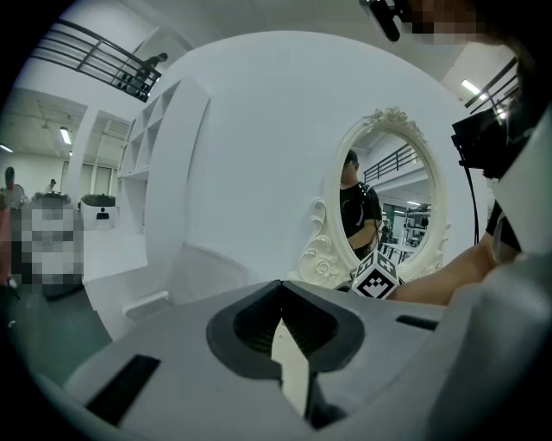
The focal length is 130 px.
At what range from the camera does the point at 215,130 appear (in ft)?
2.116

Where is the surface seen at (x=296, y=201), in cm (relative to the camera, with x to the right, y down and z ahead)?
(7.5, -6.9, 51.8)

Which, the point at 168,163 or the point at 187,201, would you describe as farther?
the point at 187,201

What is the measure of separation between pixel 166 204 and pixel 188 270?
377 millimetres

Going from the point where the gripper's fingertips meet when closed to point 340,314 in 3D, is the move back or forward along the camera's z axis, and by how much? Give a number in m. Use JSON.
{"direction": "back", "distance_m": 0.056}

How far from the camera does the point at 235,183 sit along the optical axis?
0.601 metres

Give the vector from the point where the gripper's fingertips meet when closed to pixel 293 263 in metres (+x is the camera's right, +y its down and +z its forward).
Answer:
(0.059, 0.136, 0.417)

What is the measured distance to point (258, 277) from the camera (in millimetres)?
584

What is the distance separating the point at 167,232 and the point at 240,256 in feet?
1.489

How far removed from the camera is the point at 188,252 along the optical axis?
2.019ft

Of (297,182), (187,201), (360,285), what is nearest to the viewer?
(360,285)

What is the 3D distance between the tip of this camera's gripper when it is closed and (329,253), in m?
0.370

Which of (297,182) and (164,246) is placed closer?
(297,182)

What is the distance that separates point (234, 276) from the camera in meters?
0.519

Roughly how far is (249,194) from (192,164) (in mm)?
475

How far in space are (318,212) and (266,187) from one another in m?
0.255

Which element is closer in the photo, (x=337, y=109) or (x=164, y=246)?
(x=337, y=109)

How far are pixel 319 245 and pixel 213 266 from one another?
48.1 cm

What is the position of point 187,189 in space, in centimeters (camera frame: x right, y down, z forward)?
(-55.9, -18.1, 70.5)

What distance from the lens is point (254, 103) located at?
0.569 m

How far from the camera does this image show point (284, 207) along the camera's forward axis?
534mm

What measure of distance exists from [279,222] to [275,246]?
0.107m

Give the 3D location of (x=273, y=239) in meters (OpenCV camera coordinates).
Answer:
(-0.016, 0.090, 0.552)

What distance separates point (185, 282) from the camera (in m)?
0.556

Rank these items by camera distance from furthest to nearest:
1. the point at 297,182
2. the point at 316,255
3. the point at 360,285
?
1. the point at 297,182
2. the point at 316,255
3. the point at 360,285

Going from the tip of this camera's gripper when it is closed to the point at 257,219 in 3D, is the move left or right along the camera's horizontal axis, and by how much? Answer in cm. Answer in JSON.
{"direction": "left", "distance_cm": 9.8}

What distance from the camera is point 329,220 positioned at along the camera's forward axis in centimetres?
42.1
